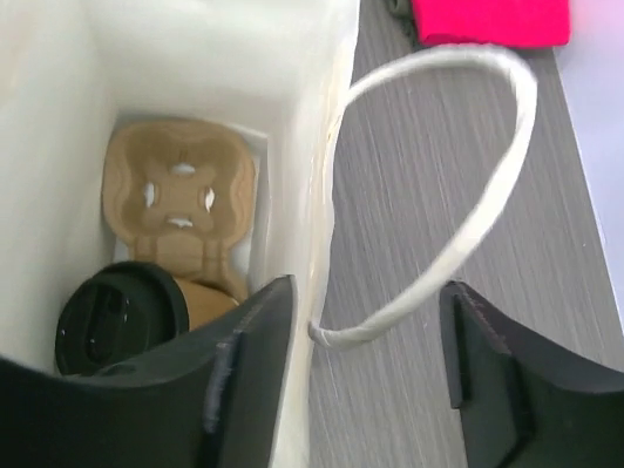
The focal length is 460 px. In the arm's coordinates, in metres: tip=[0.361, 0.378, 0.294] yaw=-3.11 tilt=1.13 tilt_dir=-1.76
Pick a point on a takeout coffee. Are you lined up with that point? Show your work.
Takeout coffee: at (110, 313)
Going straight down, the gripper lands at: (244, 316)
Error right in the picture ≈ -0.089 m
Error up in the picture ≈ -0.003 m
Picture right, in the arm's axes = (cos(yaw), sin(yaw)) = (cos(-3.11), sin(-3.11)) = (-1.000, -0.032)
Picture up, in the arm's axes = (-sin(yaw), cos(yaw)) = (0.032, -1.000)
Move = error right × picture right + error up × picture up = -0.089 × (-1.000, -0.032) + (-0.003) × (0.032, -1.000) = (0.089, 0.006) m
Target = tip + move = (0.361, 0.378) + (0.089, 0.006) = (0.450, 0.384) m
Length of the move = √(0.089² + 0.006²) = 0.089 m
Lined up (within 0.02 m)? 0.089 ≥ 0.02, so no
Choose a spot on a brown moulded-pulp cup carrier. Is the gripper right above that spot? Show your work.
Brown moulded-pulp cup carrier: at (178, 191)
Going straight down, the gripper lands at: (244, 316)
Error right in the picture ≈ -0.061 m
Error up in the picture ≈ 0.101 m
Picture right, in the arm's axes = (cos(yaw), sin(yaw)) = (cos(-3.11), sin(-3.11)) = (-1.000, -0.032)
Picture up, in the arm's axes = (-sin(yaw), cos(yaw)) = (0.032, -1.000)
Move = error right × picture right + error up × picture up = -0.061 × (-1.000, -0.032) + 0.101 × (0.032, -1.000) = (0.064, -0.099) m
Target = tip + move = (0.361, 0.378) + (0.064, -0.099) = (0.425, 0.279) m
Length of the move = √(0.064² + (-0.099)²) = 0.118 m
Lined up (within 0.02 m)? 0.118 ≥ 0.02, so no
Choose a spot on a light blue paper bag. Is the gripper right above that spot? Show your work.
Light blue paper bag: at (176, 26)
Going straight down, the gripper lands at: (244, 316)
Error right in the picture ≈ -0.069 m
Error up in the picture ≈ 0.139 m
Picture right, in the arm's axes = (cos(yaw), sin(yaw)) = (cos(-3.11), sin(-3.11)) = (-1.000, -0.032)
Picture up, in the arm's axes = (-sin(yaw), cos(yaw)) = (0.032, -1.000)
Move = error right × picture right + error up × picture up = -0.069 × (-1.000, -0.032) + 0.139 × (0.032, -1.000) = (0.073, -0.137) m
Target = tip + move = (0.361, 0.378) + (0.073, -0.137) = (0.434, 0.241) m
Length of the move = √(0.073² + (-0.137)²) = 0.155 m
Lined up (within 0.02 m)? 0.155 ≥ 0.02, so no
